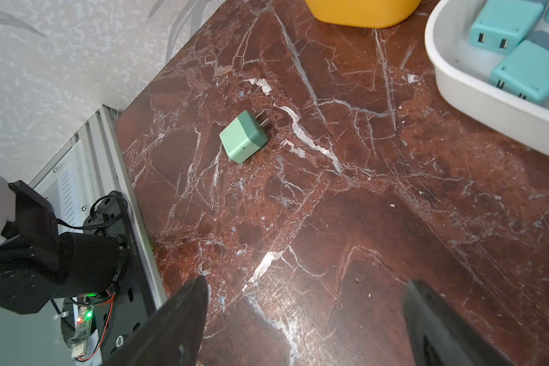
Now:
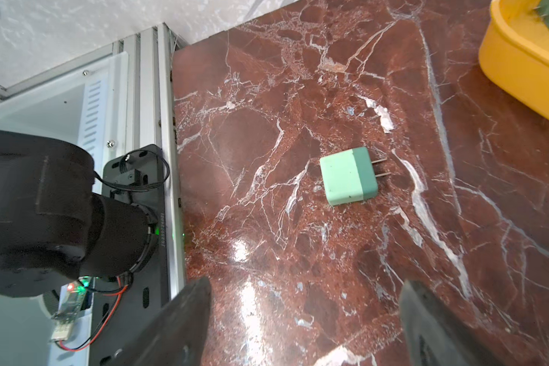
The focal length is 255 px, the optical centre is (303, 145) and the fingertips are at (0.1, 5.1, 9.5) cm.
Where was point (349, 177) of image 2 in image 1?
[238, 135]
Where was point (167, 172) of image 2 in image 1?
[126, 204]
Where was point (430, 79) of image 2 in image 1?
[288, 43]
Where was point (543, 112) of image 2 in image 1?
[356, 24]
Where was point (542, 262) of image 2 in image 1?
[381, 123]
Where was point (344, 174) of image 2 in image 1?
[235, 135]
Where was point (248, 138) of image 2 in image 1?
[178, 151]
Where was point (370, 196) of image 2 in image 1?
[262, 141]
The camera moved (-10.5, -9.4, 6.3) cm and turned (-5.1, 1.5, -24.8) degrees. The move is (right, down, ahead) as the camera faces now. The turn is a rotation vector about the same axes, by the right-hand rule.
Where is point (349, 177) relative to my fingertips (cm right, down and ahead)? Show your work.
Match in image 1: (238, 135)
Lens distortion: small
Corrected for the turn = (238, 135) rotated by (5.1, -1.5, 24.8) degrees = (246, 84)
Parallax in x = 246 − 349 = -103 px
Pixels from centre = 246 − 303 = -57 px
Depth = (focal length × move right − pixels from centre × move ahead) ÷ parallax = (255 × (-10.5) − (-57) × 6.3) ÷ (-103) = (-2677.5 − (-359.1)) ÷ (-103) = -2318.4 ÷ (-103) = 22.5 cm
Right of the camera ≈ 4.0 cm
Down from the camera ≈ 2.6 cm
From the fingertips = (right, down, depth) − fingertips = (4.0, 2.6, 22.5) − (0.1, 5.1, 9.5) = (3.9, -2.5, 13.0) cm
Between the fingers? no
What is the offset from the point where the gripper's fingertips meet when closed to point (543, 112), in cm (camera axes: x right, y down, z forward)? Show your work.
Match in image 1: (356, 24)
Lens distortion: small
Corrected for the turn = (356, 24) rotated by (5.1, -1.5, 24.8) degrees = (404, 31)
Parallax in x = 404 − 543 = -139 px
Pixels from centre = 404 − 303 = 101 px
Depth = (focal length × move right − pixels from centre × move ahead) ÷ parallax = (255 × (-10.5) − 101 × 6.3) ÷ (-139) = (-2677.5 − 636.3) ÷ (-139) = -3313.8 ÷ (-139) = 23.8 cm
Right of the camera ≈ 22.4 cm
Down from the camera ≈ -2.9 cm
From the fingertips = (right, down, depth) − fingertips = (22.4, -2.9, 23.8) − (0.1, 5.1, 9.5) = (22.3, -8.0, 14.3) cm
Between the fingers? no
